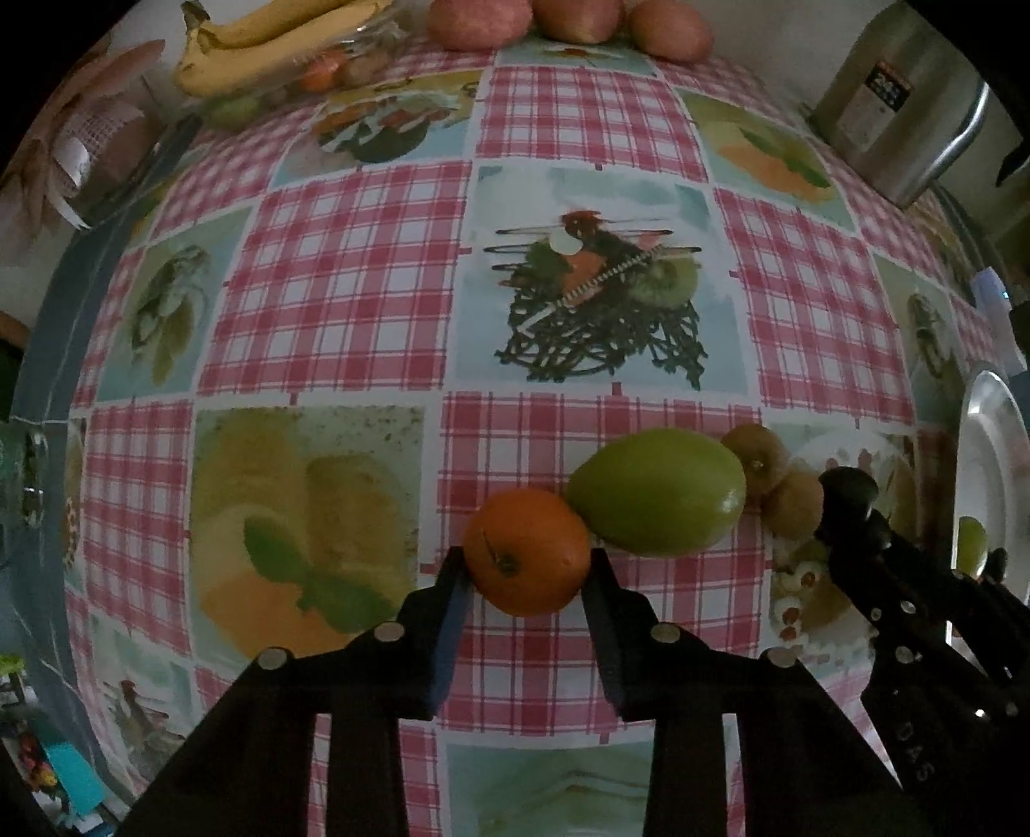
Is the orange seen at (526, 552) wider than 2 cm across?
(A) No
(B) Yes
Answer: (B) Yes
To move the orange seen at (526, 552) onto the spot where the green mango seen at (657, 492) is, which way and how far in camera left/right, up/down and forward/back?
(A) left 3.4 cm; up 1.5 cm; forward 0.1 cm
(B) right 3.4 cm; up 1.5 cm; forward 0.1 cm
Answer: (B) right 3.4 cm; up 1.5 cm; forward 0.1 cm
